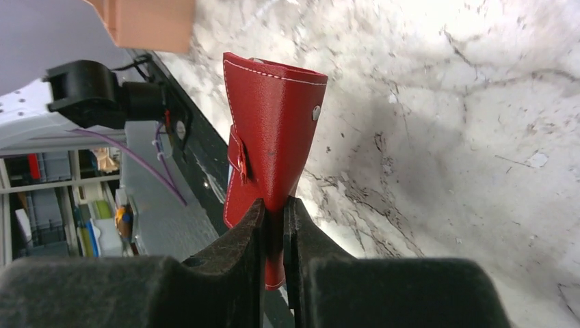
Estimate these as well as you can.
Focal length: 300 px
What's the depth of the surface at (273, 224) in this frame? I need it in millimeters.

Its depth is about 131 mm.

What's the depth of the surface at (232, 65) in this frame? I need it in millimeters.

Its depth is about 123 mm.

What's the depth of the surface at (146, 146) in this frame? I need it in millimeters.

Its depth is about 637 mm.

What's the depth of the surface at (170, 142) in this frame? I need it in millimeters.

Its depth is about 509 mm.

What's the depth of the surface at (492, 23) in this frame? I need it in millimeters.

Its depth is about 143 mm.

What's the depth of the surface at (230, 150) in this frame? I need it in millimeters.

Its depth is about 149 mm.

